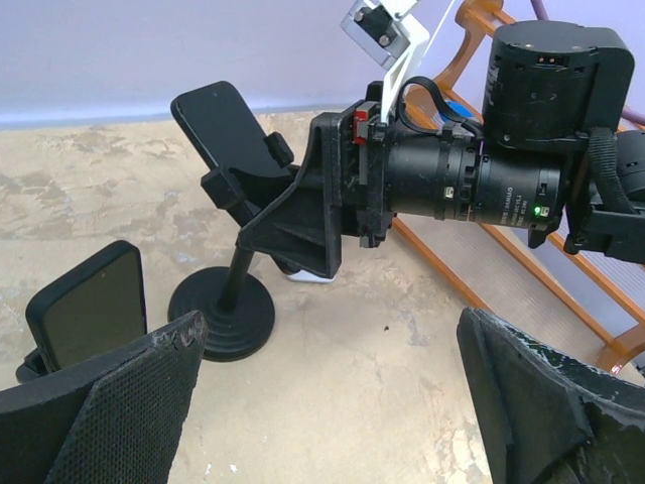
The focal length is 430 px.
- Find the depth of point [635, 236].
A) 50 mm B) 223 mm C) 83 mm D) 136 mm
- B) 223 mm
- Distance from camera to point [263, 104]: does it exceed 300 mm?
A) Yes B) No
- A) Yes
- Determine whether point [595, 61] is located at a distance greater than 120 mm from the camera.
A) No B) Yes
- B) Yes
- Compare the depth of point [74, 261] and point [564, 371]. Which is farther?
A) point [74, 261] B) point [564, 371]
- A) point [74, 261]
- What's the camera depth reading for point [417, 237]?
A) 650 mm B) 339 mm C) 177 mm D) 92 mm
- A) 650 mm
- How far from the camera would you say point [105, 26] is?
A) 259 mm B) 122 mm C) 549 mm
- C) 549 mm
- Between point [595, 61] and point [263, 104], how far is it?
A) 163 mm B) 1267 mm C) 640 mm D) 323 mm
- C) 640 mm
